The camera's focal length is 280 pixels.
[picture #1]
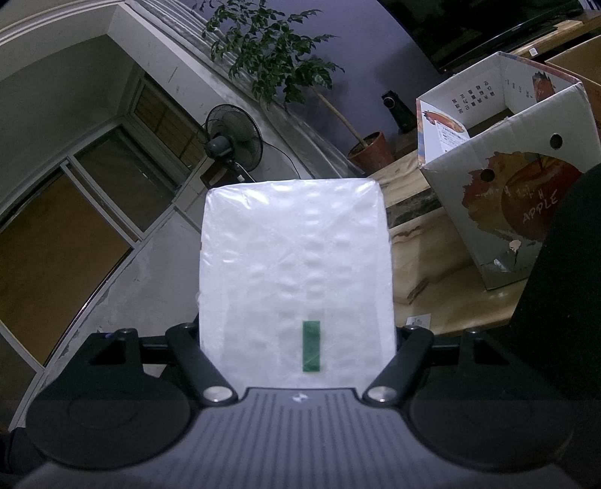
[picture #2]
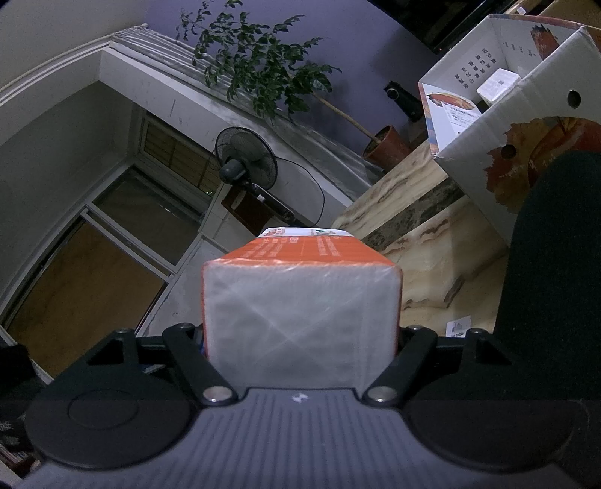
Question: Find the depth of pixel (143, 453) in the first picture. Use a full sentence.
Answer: The distance from the camera to pixel (143, 453) in the first picture comes out to 3.5 cm.

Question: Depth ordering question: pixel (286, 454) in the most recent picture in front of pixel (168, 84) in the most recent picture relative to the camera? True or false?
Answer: True

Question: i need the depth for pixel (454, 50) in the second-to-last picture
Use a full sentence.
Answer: The camera is separated from pixel (454, 50) in the second-to-last picture by 103.7 cm.

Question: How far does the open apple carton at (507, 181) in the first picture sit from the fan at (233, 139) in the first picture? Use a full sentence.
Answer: The straight-line distance between the fan at (233, 139) in the first picture and the open apple carton at (507, 181) in the first picture is 157.5 cm.

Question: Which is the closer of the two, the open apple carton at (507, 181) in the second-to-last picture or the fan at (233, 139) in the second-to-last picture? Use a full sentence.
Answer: Weighing the open apple carton at (507, 181) in the second-to-last picture against the fan at (233, 139) in the second-to-last picture for camera distance, the nearer is the open apple carton.

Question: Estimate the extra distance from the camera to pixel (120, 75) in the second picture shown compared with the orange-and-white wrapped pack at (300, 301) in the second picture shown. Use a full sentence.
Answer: The camera's distance to pixel (120, 75) in the second picture shown is greater than its distance to the orange-and-white wrapped pack at (300, 301) in the second picture shown by 139.8 cm.

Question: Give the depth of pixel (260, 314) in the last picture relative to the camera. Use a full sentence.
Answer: The distance from the camera to pixel (260, 314) in the last picture is 7.6 cm.

